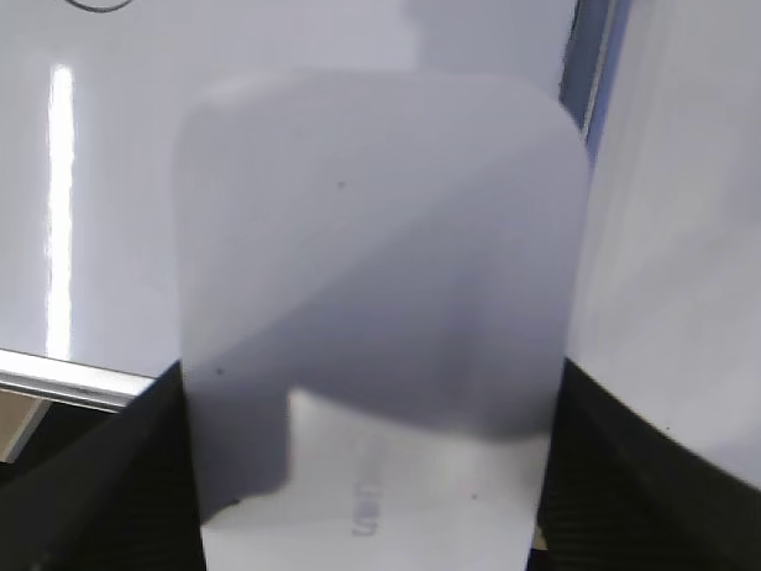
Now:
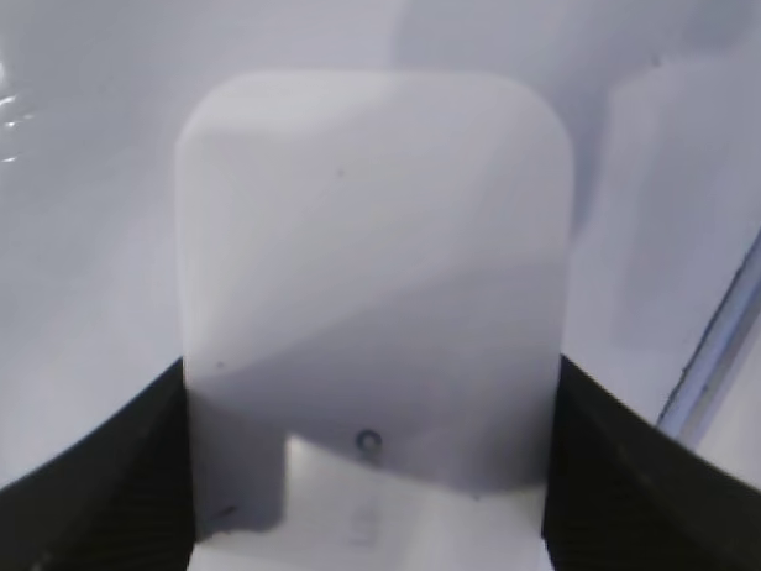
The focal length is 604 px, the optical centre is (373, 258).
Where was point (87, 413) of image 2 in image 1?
[43, 83]
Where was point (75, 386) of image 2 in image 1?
[26, 57]
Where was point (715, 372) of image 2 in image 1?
out of view
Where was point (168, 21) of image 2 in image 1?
out of view
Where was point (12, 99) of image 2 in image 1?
out of view
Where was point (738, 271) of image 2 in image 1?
out of view
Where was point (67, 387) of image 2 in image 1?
[19, 61]
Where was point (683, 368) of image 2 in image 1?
out of view
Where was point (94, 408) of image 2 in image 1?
[48, 76]
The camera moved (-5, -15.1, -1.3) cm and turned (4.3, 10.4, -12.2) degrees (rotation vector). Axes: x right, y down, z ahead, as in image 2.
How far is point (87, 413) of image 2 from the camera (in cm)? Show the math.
Same point in image 1: (43, 83)
Lens distortion: small
Without the rotation = (43, 83) rotated by (-4.3, -10.4, 12.2) degrees = (-58, 29)
Parallax in y = 29 - 413 = -384 px
Pixels from centre = 29 - 258 = -229 px
Depth = (focal length × move down - pixels from centre × move ahead) / parallax = (604 × (-15.1) - (-229) × (-1.3)) / (-384) = (-9120.4 - 297.7) / (-384) = -9418.1 / (-384) = 24.5 cm
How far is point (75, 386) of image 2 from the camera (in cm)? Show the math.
Same point in image 1: (26, 57)
Lens distortion: small
Without the rotation = (26, 57) rotated by (-4.3, -10.4, 12.2) degrees = (-71, -3)
Parallax in y = -3 - 386 = -389 px
Pixels from centre = -3 - 258 = -261 px
Depth = (focal length × move down - pixels from centre × move ahead) / parallax = (604 × (-15.1) - (-261) × (-1.3)) / (-389) = (-9120.4 - 339.3) / (-389) = -9459.7 / (-389) = 24.3 cm
